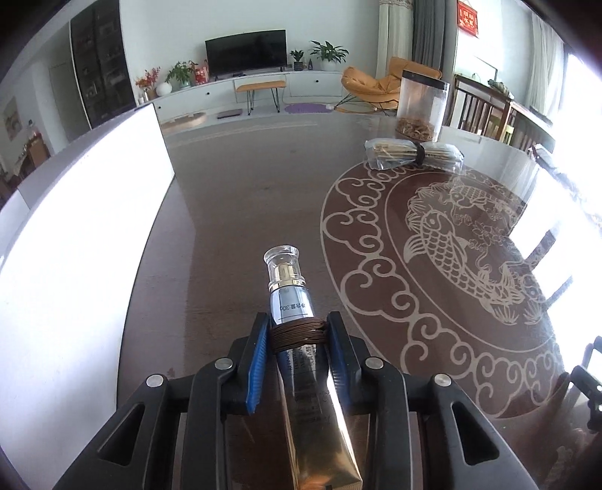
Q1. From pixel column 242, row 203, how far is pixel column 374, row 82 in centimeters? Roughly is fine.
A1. 213

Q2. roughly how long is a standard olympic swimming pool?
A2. an olympic swimming pool is 50 metres long.

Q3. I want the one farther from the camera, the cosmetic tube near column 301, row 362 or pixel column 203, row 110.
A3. pixel column 203, row 110

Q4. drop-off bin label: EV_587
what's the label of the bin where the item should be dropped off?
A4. the drop-off bin label is EV_587.

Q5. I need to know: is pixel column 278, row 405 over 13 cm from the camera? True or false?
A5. False.

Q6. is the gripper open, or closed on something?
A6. closed on something

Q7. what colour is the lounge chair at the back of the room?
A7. the lounge chair is orange.

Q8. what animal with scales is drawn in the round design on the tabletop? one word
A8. fish

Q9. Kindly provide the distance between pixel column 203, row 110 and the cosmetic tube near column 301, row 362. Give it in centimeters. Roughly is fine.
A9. 279

